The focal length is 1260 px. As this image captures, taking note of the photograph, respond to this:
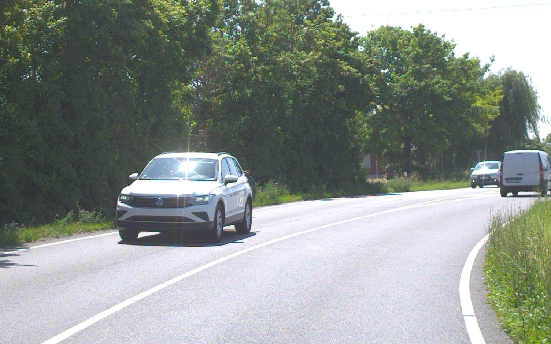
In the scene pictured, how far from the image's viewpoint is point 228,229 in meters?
22.8

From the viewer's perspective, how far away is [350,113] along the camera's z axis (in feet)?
189

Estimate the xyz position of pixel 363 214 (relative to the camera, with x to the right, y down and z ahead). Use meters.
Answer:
(2.34, 1.12, 33.41)

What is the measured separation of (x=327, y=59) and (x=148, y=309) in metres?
35.1

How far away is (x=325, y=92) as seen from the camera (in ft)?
173

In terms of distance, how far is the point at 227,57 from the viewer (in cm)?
4295

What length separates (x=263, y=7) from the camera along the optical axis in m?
47.3

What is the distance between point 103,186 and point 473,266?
46.5ft

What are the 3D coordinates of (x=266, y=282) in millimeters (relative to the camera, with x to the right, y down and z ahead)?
(-113, 1410, 16053)

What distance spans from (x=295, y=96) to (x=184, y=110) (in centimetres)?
1212

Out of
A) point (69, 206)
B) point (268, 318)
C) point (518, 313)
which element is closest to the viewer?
point (518, 313)

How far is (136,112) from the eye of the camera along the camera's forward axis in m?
32.9

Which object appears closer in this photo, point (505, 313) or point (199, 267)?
point (505, 313)

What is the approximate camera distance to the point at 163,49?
31.5 meters

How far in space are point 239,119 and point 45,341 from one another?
111 ft

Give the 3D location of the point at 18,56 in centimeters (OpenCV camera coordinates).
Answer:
(-544, -244, 2659)

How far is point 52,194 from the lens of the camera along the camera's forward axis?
1134 inches

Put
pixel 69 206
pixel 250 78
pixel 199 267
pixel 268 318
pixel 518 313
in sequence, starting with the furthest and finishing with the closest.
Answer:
pixel 250 78 → pixel 69 206 → pixel 199 267 → pixel 268 318 → pixel 518 313

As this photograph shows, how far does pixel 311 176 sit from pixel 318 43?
17.9 ft

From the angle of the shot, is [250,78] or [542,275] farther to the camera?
[250,78]

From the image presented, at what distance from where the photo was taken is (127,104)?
109ft

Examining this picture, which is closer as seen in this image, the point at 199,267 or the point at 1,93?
the point at 199,267

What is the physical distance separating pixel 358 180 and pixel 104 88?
2698 cm
